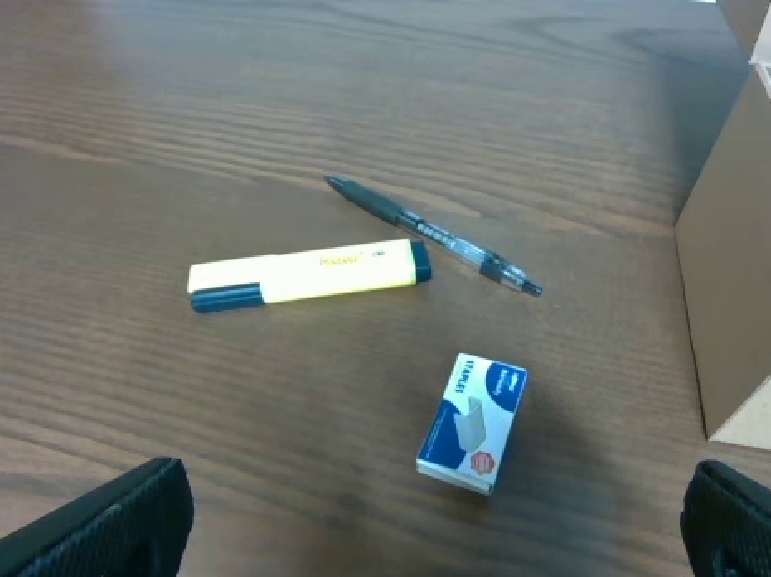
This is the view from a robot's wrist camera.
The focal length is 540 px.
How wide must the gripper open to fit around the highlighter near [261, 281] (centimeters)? 2.2 cm, roughly.
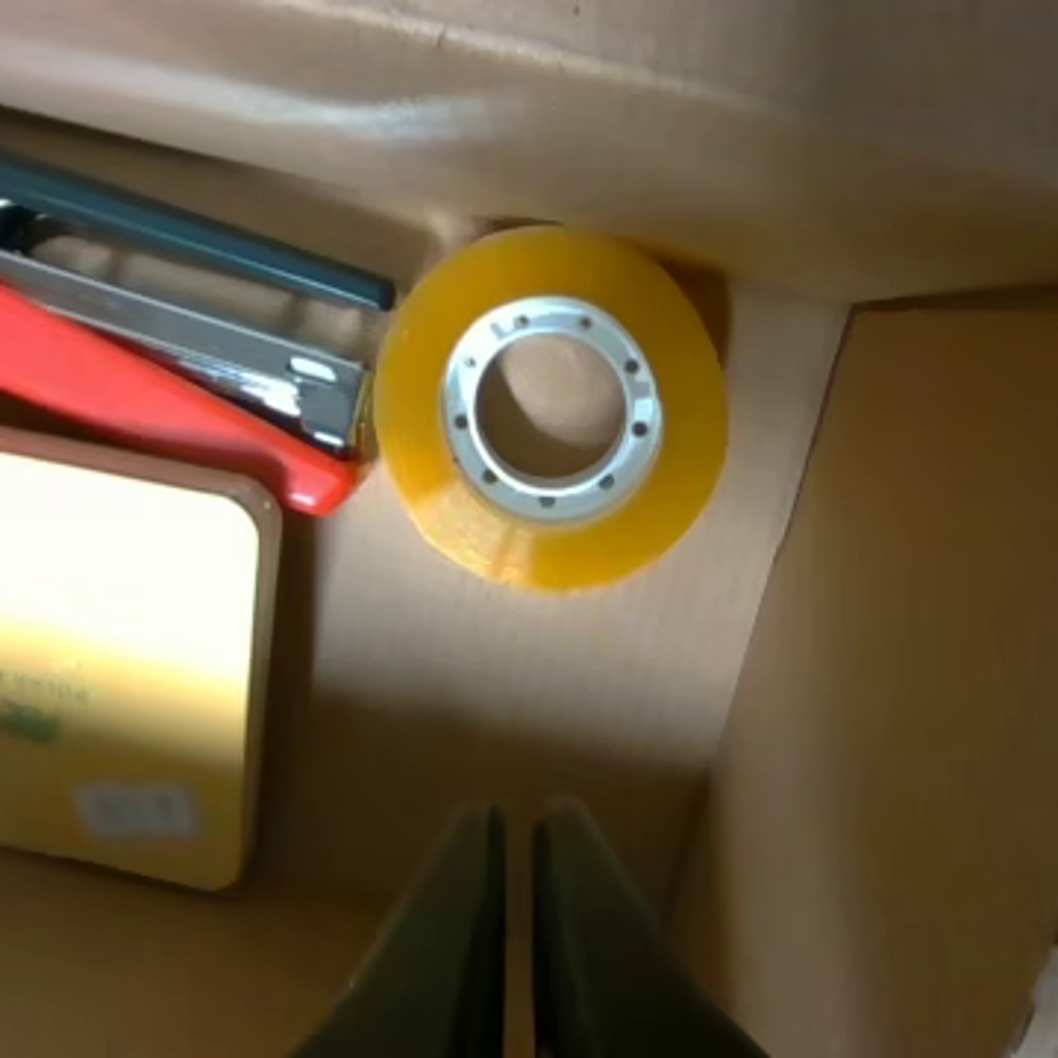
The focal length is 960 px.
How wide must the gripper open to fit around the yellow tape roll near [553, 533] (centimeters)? 5.3 cm, roughly.
